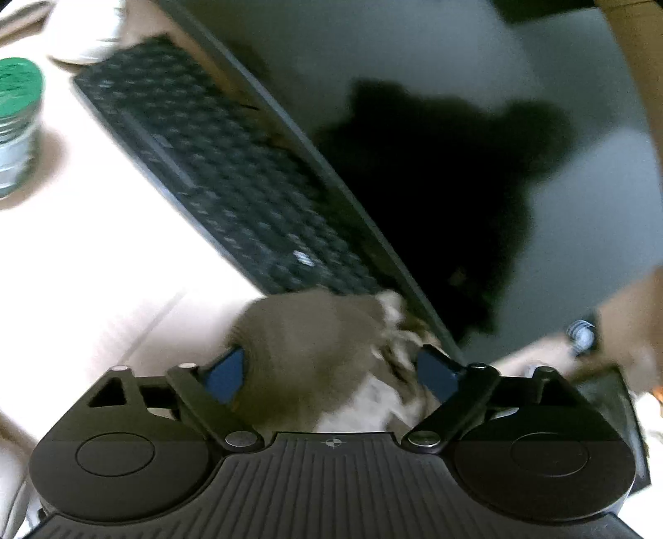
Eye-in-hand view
**the camera and the spot at pixel <271, 47> less than 0.5 metres apart? Format: JSON**
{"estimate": true}

**the camera and the spot at pixel <451, 336> less than 0.71 metres apart? Format: JSON**
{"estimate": true}

**the camera and the spot at pixel <548, 338> less than 0.5 metres apart? Format: JSON**
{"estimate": true}

**the camera and the spot at pixel <221, 332> less than 0.58 metres apart? Format: JSON**
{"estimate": true}

**the camera and the spot at pixel <144, 171> less than 0.5 metres apart? Format: JSON**
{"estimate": true}

**the camera and the spot at pixel <574, 157> less than 0.11 metres apart? Format: JSON**
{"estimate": false}

